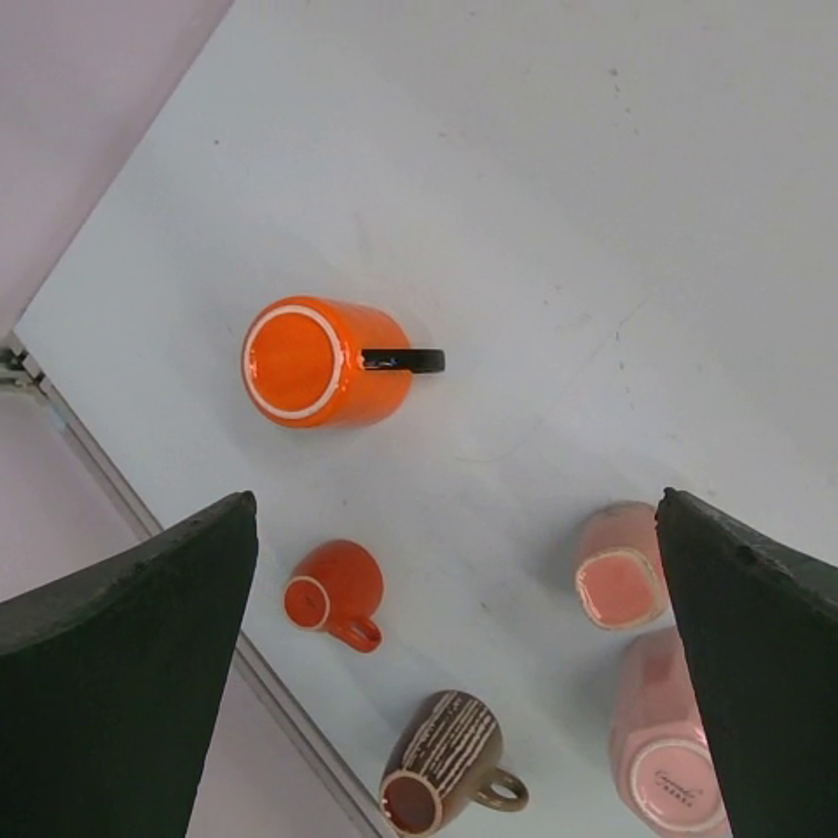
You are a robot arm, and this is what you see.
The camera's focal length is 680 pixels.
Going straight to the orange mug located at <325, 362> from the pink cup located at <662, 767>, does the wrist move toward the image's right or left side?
Left.
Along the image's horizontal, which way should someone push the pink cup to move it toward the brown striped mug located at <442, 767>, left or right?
Left.
